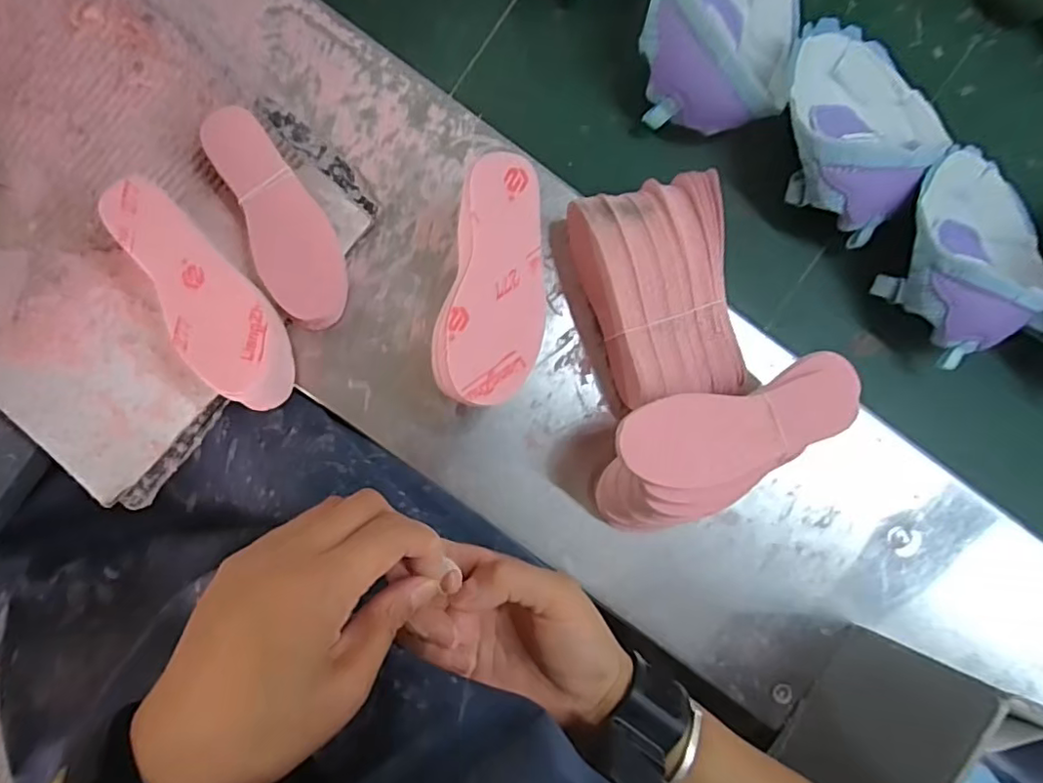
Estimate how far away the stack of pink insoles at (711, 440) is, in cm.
41.4
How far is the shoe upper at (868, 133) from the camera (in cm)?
42.7
